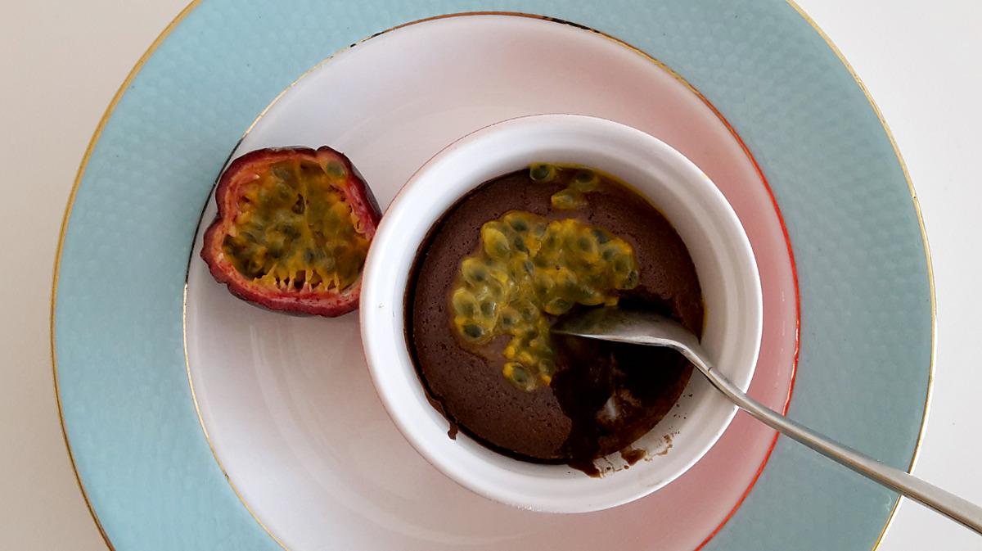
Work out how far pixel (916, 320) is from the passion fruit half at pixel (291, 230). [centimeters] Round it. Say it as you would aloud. sixteen centimetres
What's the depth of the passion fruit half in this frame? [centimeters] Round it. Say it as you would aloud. twenty-eight centimetres
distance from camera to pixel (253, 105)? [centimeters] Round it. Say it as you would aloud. twenty-eight centimetres
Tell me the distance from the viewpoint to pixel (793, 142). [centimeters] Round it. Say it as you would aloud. twenty-eight centimetres
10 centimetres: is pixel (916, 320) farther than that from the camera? yep
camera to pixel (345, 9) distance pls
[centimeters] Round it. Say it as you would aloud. twenty-eight centimetres
